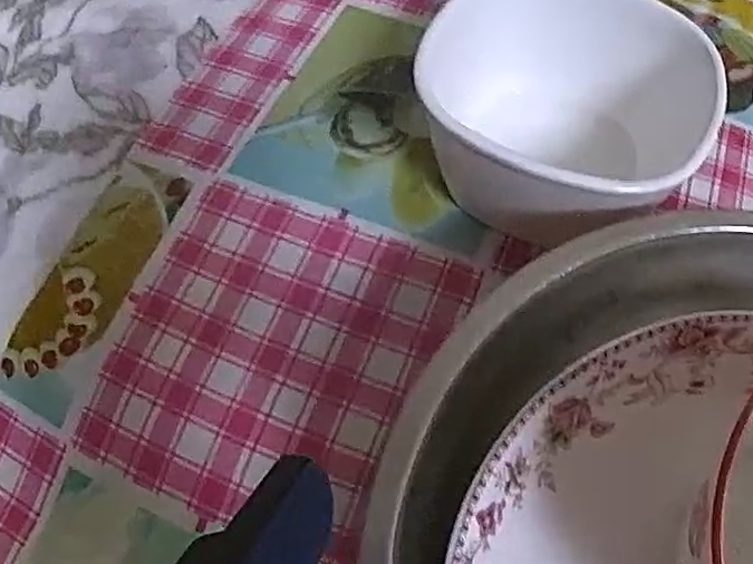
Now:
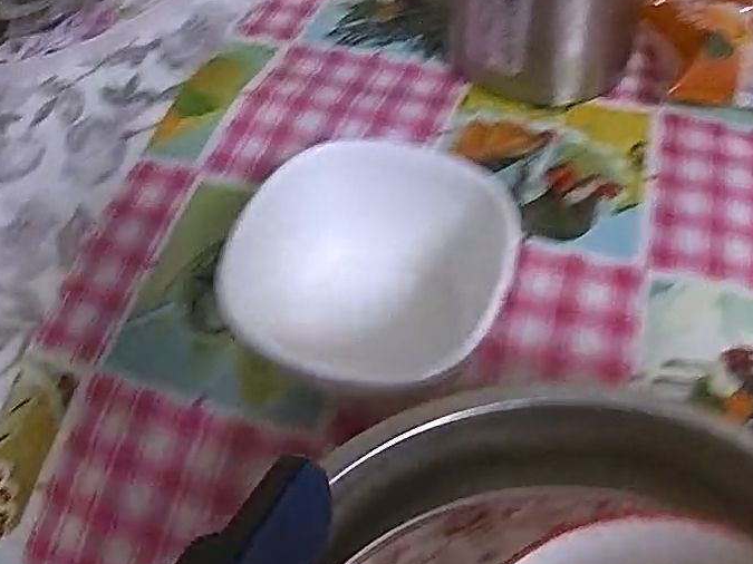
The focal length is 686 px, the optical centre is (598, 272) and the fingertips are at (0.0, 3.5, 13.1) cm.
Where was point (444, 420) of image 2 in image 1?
[667, 233]
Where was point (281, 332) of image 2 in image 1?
[490, 128]
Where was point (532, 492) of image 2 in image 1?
[752, 317]
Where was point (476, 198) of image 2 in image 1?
[680, 40]
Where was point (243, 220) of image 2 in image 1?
[444, 19]
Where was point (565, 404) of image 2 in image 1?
out of view
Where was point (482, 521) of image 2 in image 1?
[705, 340]
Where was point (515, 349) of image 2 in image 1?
[686, 202]
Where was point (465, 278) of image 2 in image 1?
[672, 110]
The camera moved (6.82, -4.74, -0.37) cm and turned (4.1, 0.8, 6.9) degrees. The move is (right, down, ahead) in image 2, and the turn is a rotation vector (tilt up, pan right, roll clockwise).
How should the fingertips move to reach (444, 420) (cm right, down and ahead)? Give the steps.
Same point in image 1: (667, 233)
Lens distortion: small
Corrected for the turn = (667, 233) rotated by (-4.1, -0.8, -6.9) degrees = (655, 275)
Disparity in x = 655 - 444 = 211 px
Pixels from centre = 655 - 598 = 57 px
Depth = (focal length × move right - pixels from centre × move ahead) / disparity = (686 × 6.82 - 57 × (-0.37)) / 211 = (4678.52 - (-21.09)) / 211 = 4699.61 / 211 = 22.3 cm
Right of the camera ≈ -5.2 cm
Down from the camera ≈ 5.0 cm
Offset = (right, down, depth) - fingertips = (-5.2, 5.0, 22.3) - (0.0, 3.5, 13.1) = (-5.2, 1.5, 9.2) cm
If I closed now, would that point be between the fingertips? no
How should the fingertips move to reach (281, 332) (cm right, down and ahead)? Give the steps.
Same point in image 1: (490, 128)
Lens distortion: too large to triangulate
Depth by eye ≈ 26.3 cm
Right of the camera ≈ -13.2 cm
Down from the camera ≈ 2.5 cm
Offset = (right, down, depth) - fingertips = (-13.2, 2.5, 26.3) - (0.0, 3.5, 13.1) = (-13.2, -1.0, 13.2) cm
If I closed now, would that point be between the fingertips? no
